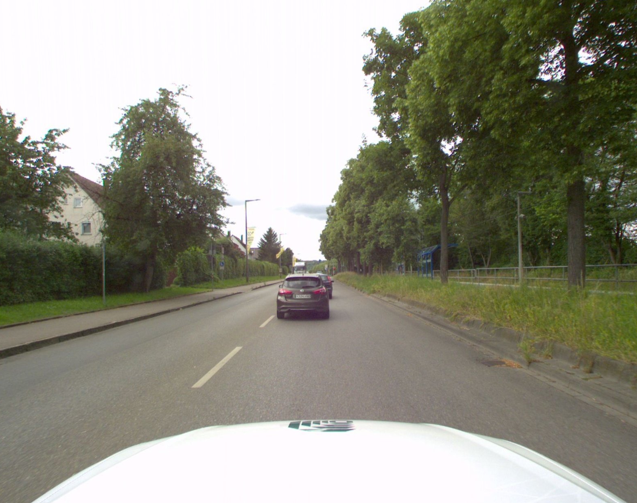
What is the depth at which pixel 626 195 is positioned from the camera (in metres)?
24.5

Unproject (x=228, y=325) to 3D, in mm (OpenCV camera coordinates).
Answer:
(-2758, 2238, 11935)

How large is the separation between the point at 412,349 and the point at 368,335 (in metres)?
1.88

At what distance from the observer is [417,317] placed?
13320 millimetres

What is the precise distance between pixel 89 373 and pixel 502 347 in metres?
7.28

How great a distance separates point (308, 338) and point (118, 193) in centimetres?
1981

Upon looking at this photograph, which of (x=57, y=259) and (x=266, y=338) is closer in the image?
(x=266, y=338)

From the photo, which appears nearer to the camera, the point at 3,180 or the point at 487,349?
the point at 487,349

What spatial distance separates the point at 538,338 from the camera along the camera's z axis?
6.82 meters

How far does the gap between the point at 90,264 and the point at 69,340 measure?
12.4 metres

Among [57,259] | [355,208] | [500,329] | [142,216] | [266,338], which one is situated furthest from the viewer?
[355,208]

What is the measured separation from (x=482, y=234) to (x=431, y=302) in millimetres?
36017

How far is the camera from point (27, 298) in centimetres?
1712

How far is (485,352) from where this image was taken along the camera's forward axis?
754cm

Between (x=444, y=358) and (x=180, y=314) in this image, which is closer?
(x=444, y=358)

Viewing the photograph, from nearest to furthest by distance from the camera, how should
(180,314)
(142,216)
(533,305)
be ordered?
(533,305)
(180,314)
(142,216)

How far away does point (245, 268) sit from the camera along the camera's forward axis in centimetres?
6047

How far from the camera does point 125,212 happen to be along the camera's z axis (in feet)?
81.3

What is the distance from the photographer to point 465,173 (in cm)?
1109

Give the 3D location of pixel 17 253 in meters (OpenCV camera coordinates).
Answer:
(-12.37, 0.12, 16.16)

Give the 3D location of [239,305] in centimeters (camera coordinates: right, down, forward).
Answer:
(-387, 268, 1928)

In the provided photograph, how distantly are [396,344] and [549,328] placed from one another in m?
2.86

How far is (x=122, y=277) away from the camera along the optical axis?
25.3 meters
